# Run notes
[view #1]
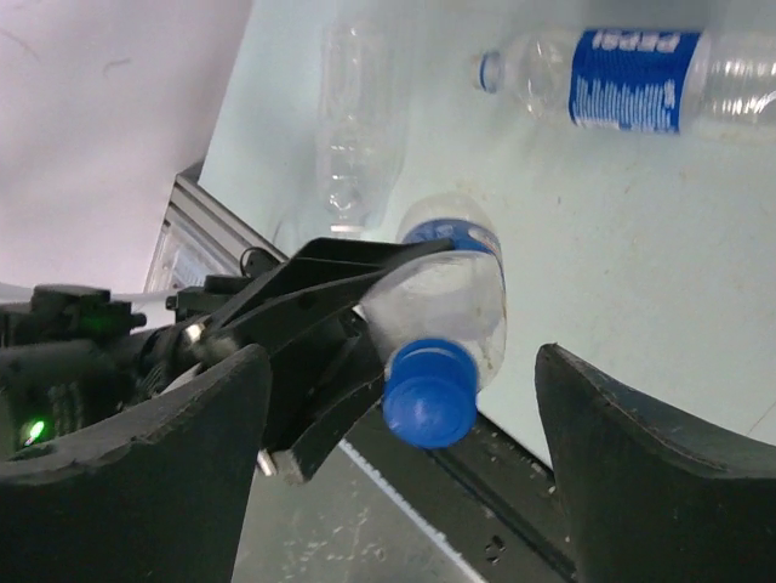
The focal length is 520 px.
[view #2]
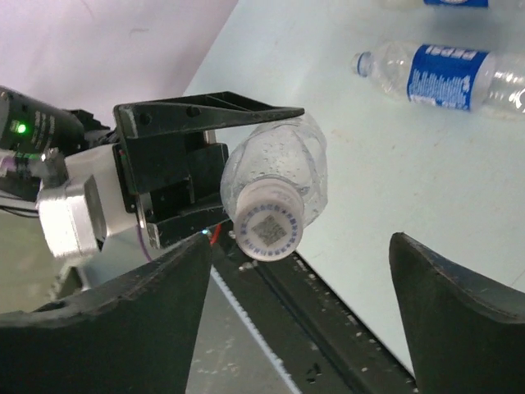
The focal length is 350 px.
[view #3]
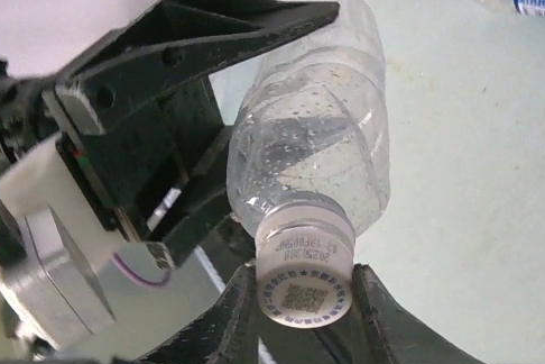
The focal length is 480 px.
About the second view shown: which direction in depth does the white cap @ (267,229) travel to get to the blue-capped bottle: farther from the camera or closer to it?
Farther.
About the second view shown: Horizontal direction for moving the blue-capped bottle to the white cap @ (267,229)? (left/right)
Left.
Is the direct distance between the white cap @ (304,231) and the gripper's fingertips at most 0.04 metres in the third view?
Yes.
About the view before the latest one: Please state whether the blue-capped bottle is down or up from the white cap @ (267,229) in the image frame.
Up.
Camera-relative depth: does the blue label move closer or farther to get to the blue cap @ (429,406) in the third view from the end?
Closer.
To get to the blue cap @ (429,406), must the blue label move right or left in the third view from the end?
Left.
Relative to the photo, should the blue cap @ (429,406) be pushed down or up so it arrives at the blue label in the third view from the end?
Up.
